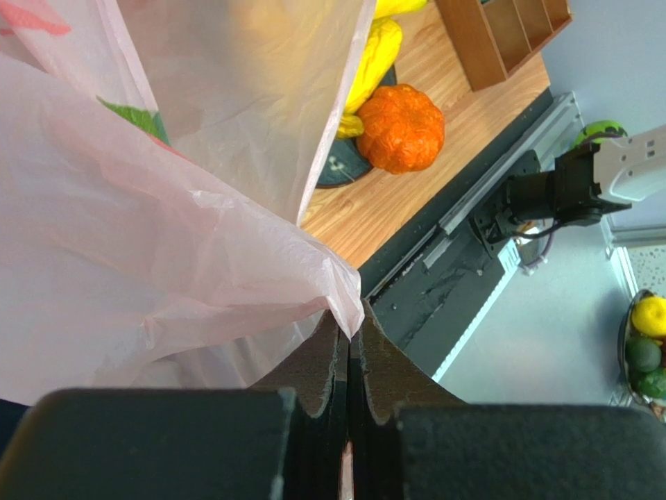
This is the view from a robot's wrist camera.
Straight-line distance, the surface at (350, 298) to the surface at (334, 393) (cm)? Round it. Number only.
4

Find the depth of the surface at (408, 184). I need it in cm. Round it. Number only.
49

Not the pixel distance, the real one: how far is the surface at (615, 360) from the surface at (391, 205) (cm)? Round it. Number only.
63

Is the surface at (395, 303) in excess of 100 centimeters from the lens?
No

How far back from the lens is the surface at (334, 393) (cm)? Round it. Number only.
8

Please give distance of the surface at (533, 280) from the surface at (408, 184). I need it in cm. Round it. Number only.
28

